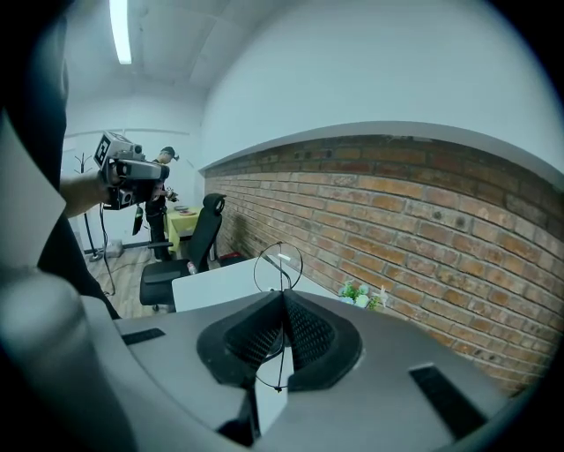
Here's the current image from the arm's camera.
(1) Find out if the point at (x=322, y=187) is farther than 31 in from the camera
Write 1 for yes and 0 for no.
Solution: 0
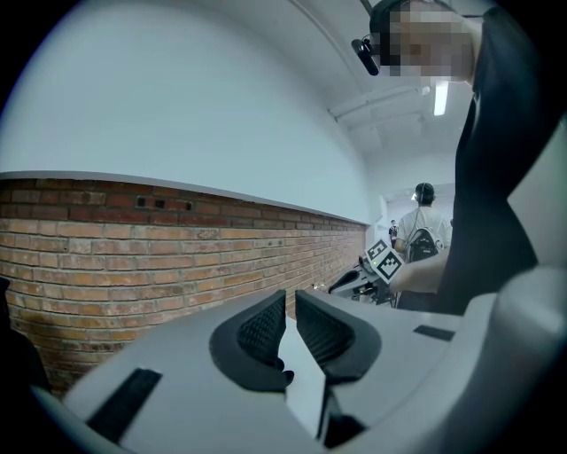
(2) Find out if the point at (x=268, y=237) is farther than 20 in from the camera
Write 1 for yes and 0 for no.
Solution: 1
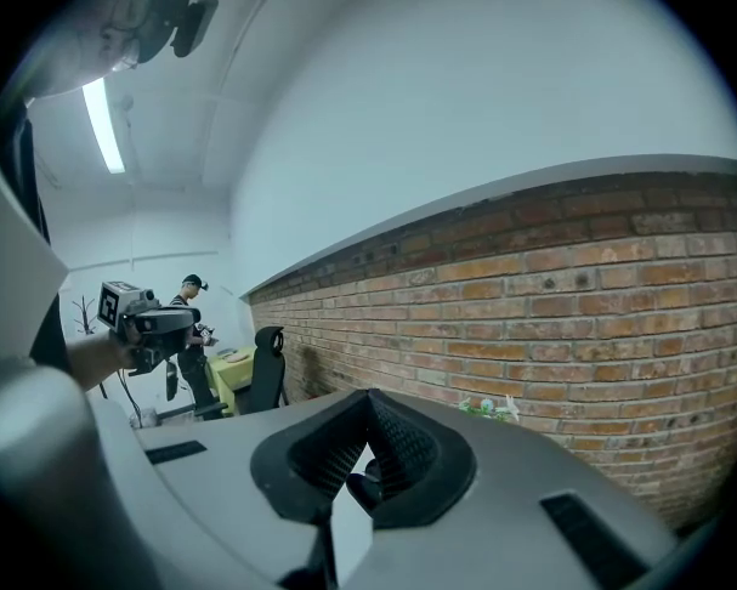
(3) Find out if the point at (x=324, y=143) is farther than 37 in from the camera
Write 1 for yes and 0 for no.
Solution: 0
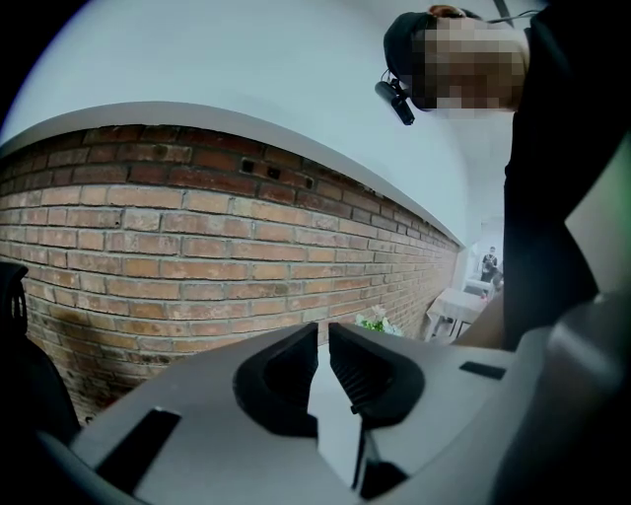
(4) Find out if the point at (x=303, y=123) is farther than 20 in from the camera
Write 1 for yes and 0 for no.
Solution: 0
